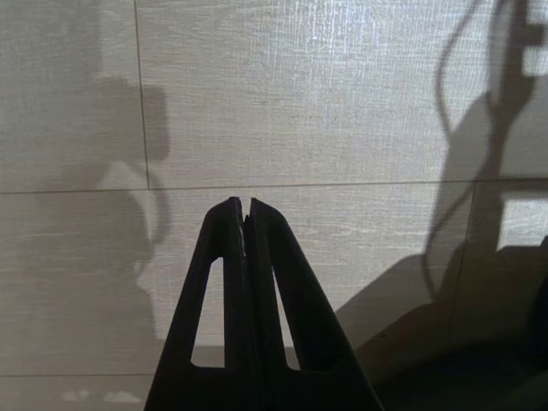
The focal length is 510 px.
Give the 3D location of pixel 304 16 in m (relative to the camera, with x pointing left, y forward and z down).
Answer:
(-0.021, 0.407, -0.145)

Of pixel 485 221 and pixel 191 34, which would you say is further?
pixel 485 221

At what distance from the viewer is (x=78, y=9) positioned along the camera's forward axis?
1.257 feet

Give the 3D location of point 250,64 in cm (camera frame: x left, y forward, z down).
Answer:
(2.0, 41.3, -11.2)

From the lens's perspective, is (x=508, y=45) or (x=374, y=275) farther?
(x=374, y=275)

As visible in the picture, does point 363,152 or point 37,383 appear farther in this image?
point 37,383

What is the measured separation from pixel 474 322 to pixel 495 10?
0.278m

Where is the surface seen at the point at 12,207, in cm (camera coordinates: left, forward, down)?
(23.3, 42.6, 0.1)

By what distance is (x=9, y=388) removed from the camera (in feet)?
1.592

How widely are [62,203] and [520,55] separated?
39.4 cm

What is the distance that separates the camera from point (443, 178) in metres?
0.464

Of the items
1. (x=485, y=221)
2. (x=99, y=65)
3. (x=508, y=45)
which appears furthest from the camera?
(x=485, y=221)

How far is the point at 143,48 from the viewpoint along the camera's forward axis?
0.399 m

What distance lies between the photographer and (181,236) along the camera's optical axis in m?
0.453

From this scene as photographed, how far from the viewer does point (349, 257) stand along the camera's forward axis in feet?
1.570

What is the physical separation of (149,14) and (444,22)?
0.227m

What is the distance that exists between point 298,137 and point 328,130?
0.025 m

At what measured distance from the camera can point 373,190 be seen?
46.1 centimetres

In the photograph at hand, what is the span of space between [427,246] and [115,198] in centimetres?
28.3

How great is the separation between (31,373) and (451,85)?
0.471 metres

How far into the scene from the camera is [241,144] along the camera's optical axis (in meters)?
0.433

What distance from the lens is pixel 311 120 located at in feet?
1.423

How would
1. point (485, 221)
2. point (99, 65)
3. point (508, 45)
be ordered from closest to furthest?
point (99, 65) → point (508, 45) → point (485, 221)
